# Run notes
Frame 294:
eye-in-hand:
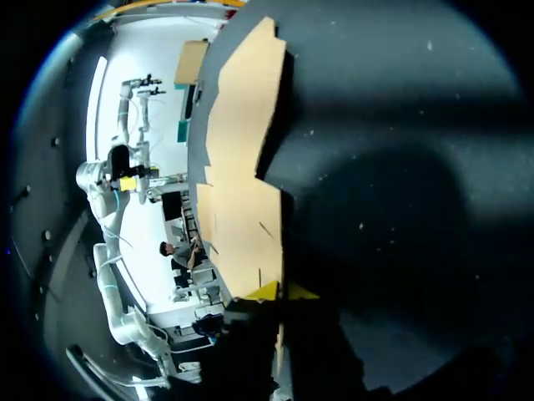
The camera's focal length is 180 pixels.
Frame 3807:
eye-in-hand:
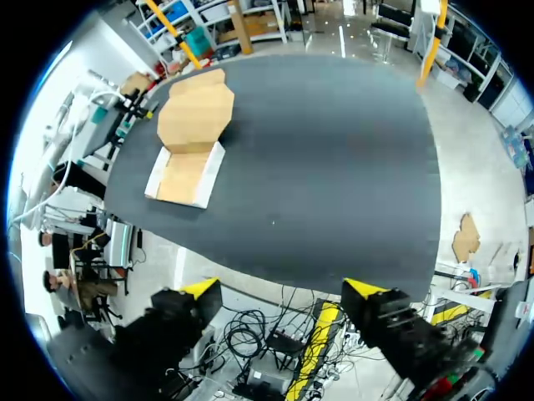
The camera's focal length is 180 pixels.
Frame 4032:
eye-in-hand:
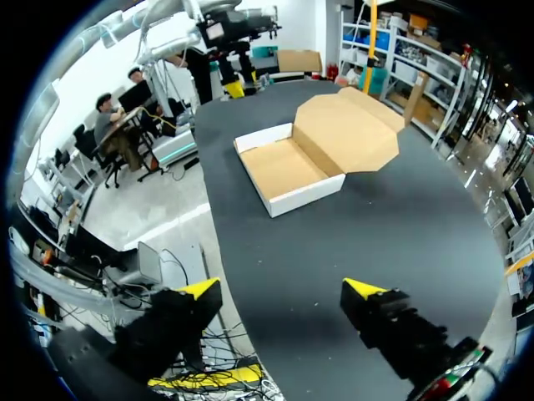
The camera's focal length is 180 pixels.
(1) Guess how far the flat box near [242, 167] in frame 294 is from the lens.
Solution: Approximately 17.0 cm
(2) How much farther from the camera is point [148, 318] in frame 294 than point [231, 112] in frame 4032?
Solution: 251.1 cm
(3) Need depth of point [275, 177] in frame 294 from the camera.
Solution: Approximately 13.5 cm
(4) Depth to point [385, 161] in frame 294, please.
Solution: Approximately 6.4 cm
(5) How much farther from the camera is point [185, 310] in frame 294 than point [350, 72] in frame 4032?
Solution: 144.1 cm
